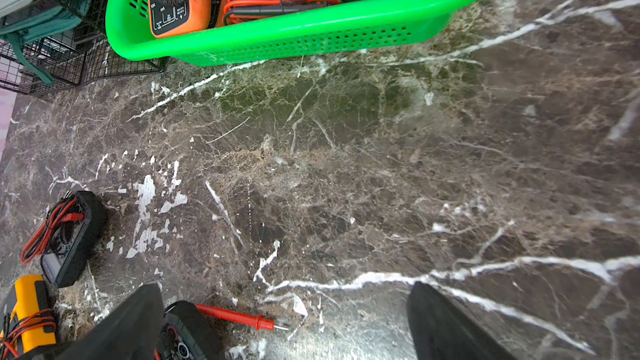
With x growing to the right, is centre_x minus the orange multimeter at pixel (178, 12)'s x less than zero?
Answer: no
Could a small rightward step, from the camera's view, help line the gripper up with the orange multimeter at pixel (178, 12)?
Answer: no
